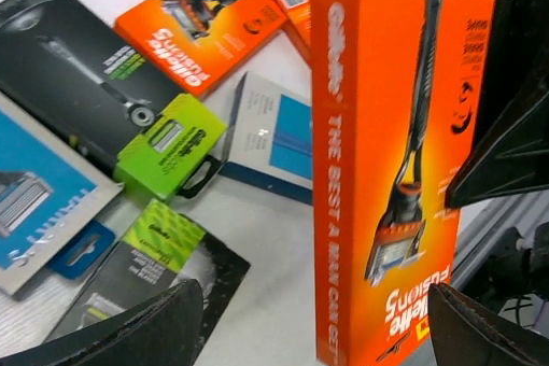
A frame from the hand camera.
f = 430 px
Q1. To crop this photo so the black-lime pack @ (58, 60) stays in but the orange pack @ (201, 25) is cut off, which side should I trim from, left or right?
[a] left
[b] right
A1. [b] right

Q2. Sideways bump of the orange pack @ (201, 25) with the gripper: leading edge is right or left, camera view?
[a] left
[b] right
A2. [a] left

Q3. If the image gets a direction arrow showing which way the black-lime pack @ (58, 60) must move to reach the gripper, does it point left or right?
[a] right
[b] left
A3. [a] right

